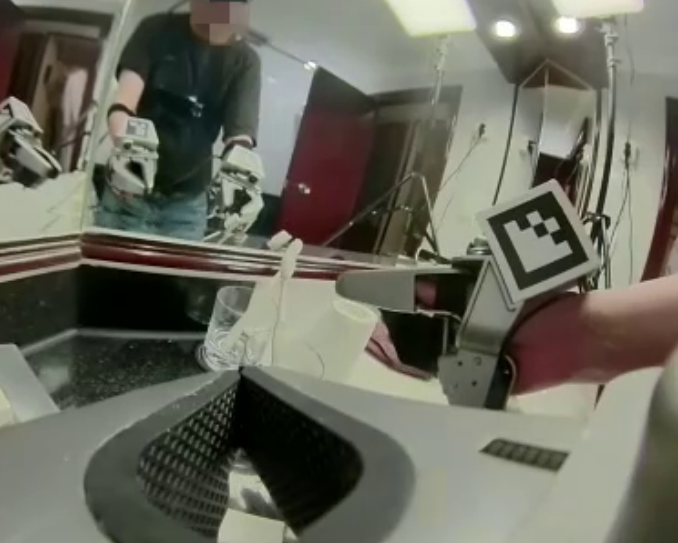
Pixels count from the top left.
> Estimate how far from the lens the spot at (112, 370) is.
I'd say 221 millimeters.
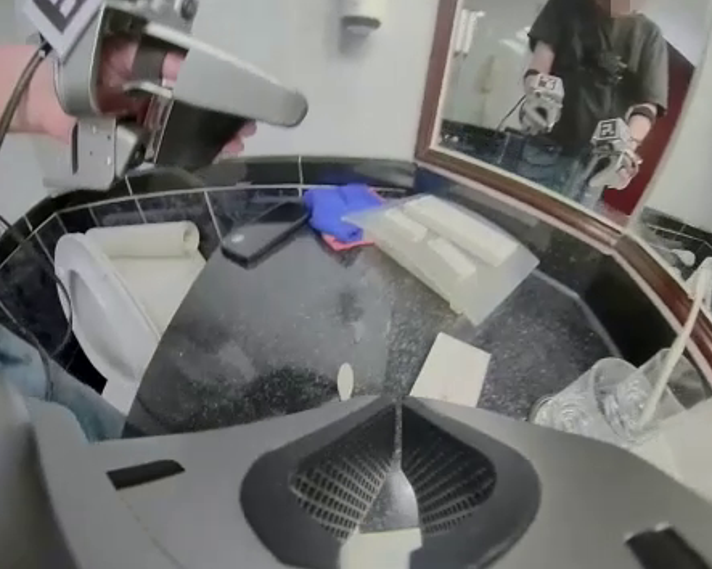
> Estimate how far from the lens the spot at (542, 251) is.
I'd say 318 millimeters.
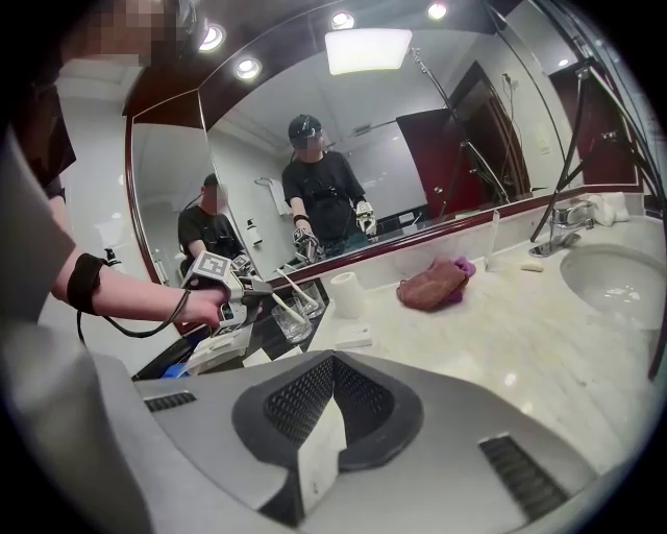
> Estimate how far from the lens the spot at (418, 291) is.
I'd say 332 millimeters.
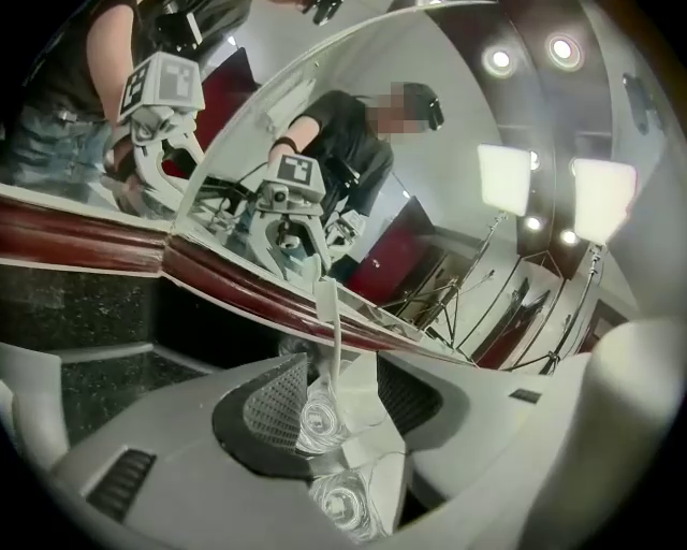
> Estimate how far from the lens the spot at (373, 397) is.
I'd say 252 millimeters.
